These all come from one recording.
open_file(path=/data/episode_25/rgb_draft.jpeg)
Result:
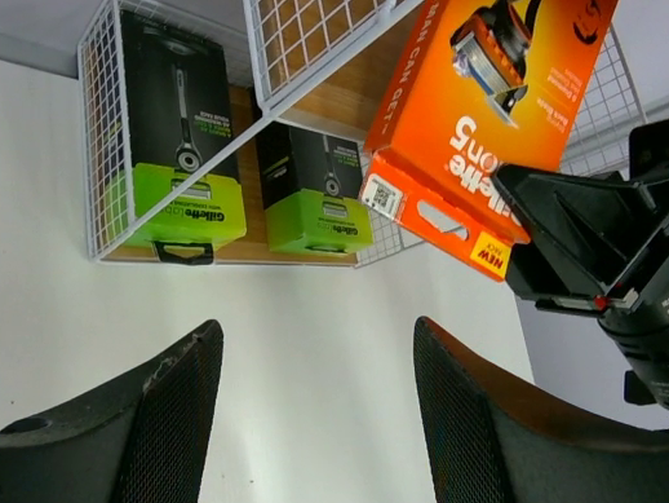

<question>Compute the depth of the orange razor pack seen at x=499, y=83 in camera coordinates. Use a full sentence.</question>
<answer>The distance between the lens and the orange razor pack seen at x=499, y=83 is 9.8 inches.</answer>
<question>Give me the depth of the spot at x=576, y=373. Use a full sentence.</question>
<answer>The estimated depth of the spot at x=576, y=373 from the camera is 33.2 inches.</answer>
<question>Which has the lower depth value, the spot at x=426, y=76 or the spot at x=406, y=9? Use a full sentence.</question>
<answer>In the comparison between the spot at x=426, y=76 and the spot at x=406, y=9, the closer to the camera is the spot at x=406, y=9.</answer>
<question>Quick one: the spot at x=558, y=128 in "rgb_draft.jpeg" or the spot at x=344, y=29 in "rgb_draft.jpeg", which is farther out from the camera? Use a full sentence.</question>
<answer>Between the spot at x=344, y=29 in "rgb_draft.jpeg" and the spot at x=558, y=128 in "rgb_draft.jpeg", the one lying at greater depth is the spot at x=558, y=128 in "rgb_draft.jpeg".</answer>
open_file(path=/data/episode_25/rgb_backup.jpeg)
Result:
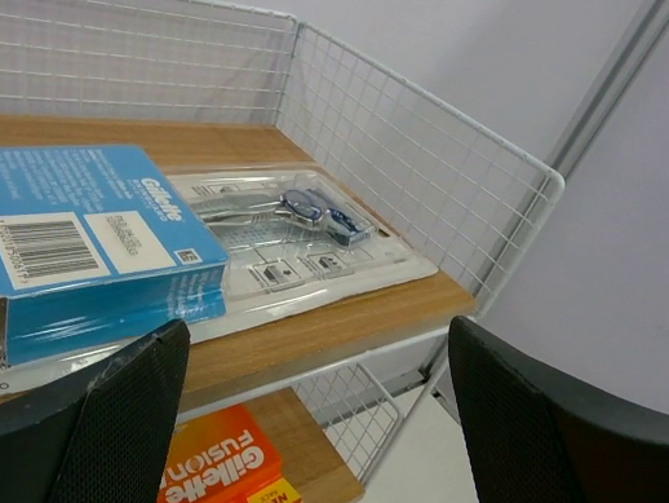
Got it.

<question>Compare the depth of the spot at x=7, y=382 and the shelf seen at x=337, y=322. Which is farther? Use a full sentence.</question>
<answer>Looking at the spot at x=7, y=382 and the shelf seen at x=337, y=322, the one further back is the shelf seen at x=337, y=322.</answer>
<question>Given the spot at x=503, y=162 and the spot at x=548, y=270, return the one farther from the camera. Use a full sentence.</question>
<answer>Of the spot at x=503, y=162 and the spot at x=548, y=270, the camera is farther from the spot at x=548, y=270.</answer>
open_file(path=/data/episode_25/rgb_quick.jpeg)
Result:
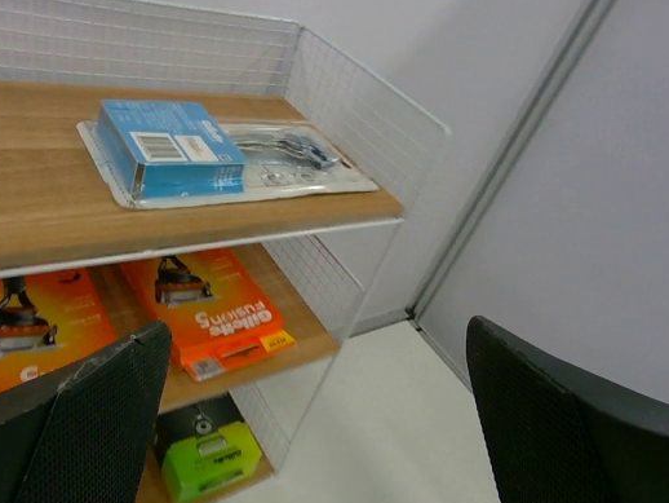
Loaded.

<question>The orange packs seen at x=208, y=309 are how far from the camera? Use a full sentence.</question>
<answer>The orange packs seen at x=208, y=309 lie at roughly 17.1 inches from the camera.</answer>
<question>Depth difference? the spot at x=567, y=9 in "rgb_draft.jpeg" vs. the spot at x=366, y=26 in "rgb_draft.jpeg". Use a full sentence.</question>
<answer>The depth gap between the spot at x=366, y=26 in "rgb_draft.jpeg" and the farther spot at x=567, y=9 in "rgb_draft.jpeg" is 3.1 inches.</answer>
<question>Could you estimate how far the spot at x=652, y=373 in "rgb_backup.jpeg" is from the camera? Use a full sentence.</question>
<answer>The camera is separated from the spot at x=652, y=373 in "rgb_backup.jpeg" by 24.3 inches.</answer>
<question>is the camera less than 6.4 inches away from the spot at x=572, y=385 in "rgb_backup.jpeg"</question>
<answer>yes</answer>
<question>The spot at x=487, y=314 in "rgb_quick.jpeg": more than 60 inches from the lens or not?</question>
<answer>no</answer>
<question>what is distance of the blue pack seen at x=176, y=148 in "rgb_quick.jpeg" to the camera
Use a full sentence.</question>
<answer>Looking through the camera, the blue pack seen at x=176, y=148 in "rgb_quick.jpeg" is about 12.0 inches away.</answer>
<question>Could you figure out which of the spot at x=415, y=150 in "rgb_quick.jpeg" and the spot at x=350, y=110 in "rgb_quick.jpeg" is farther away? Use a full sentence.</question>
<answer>Between the spot at x=415, y=150 in "rgb_quick.jpeg" and the spot at x=350, y=110 in "rgb_quick.jpeg", the greater distance from the camera belongs to the spot at x=415, y=150 in "rgb_quick.jpeg".</answer>
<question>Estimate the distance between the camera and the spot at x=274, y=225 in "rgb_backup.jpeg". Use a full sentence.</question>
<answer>The photo places the spot at x=274, y=225 in "rgb_backup.jpeg" at a depth of 9.0 inches.</answer>
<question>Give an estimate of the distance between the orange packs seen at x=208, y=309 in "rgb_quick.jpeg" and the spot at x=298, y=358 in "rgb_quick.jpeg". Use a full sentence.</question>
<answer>The segment joining the orange packs seen at x=208, y=309 in "rgb_quick.jpeg" and the spot at x=298, y=358 in "rgb_quick.jpeg" has a length of 3.6 inches.</answer>
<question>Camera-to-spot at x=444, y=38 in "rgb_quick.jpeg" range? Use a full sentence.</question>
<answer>The spot at x=444, y=38 in "rgb_quick.jpeg" sits 23.2 inches from the camera.</answer>
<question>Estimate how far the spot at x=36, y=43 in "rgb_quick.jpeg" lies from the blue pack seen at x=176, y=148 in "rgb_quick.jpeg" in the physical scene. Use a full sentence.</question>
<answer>Going straight from the blue pack seen at x=176, y=148 in "rgb_quick.jpeg" to the spot at x=36, y=43 in "rgb_quick.jpeg" covers 5.8 inches.</answer>
